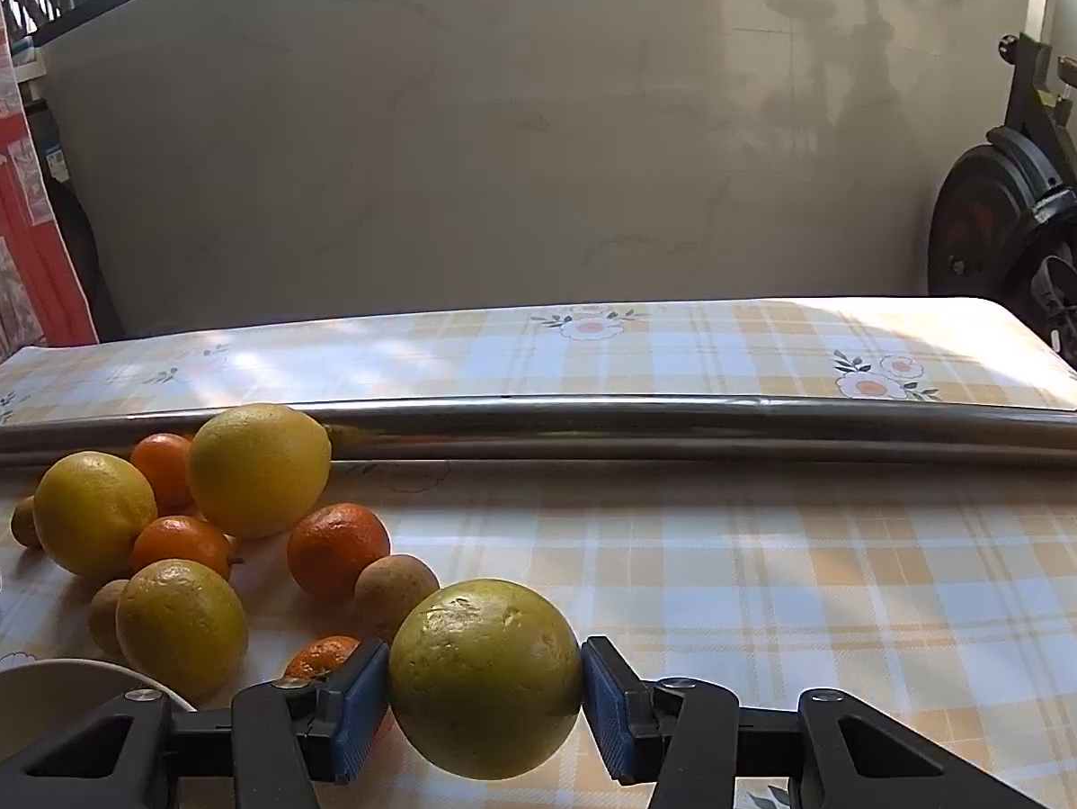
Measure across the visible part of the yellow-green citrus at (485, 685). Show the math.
Real size ≈ 4.1 cm
Edge pixels: (485, 579), (485, 779)
Size in the image = 779 − 579 = 200 px
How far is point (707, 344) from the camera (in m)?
0.37
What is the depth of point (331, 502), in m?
0.30
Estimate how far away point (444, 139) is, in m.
1.25
